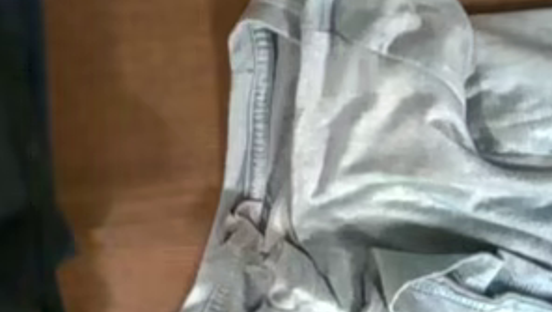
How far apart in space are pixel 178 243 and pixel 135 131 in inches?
2.43

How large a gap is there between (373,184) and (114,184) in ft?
0.427

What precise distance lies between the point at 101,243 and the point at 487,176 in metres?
0.198

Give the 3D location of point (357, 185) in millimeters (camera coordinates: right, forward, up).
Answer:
(39, 292, -15)

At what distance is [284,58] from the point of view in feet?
0.969

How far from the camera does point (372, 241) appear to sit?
1.000 ft

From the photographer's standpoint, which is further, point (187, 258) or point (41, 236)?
point (187, 258)

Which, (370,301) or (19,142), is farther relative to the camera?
(370,301)

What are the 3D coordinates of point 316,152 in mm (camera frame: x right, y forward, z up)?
(19, 287, 1)

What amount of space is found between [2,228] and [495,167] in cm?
22.9

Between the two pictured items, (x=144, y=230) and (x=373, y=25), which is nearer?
(x=373, y=25)

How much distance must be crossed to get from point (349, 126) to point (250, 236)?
0.077 meters

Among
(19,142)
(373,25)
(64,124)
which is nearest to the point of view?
(19,142)

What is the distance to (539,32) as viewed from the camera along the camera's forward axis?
295 millimetres

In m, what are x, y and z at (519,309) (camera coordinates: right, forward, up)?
(0.124, 0.309, -0.078)

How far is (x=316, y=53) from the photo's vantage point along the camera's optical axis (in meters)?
0.278

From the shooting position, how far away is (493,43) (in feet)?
0.966

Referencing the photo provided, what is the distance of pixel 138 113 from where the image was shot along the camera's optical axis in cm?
30.1

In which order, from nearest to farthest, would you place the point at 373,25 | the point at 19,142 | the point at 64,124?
the point at 19,142, the point at 373,25, the point at 64,124

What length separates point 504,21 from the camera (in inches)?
11.60

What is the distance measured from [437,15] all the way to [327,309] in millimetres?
151

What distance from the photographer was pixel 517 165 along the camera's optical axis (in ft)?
0.993

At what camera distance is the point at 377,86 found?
275 mm
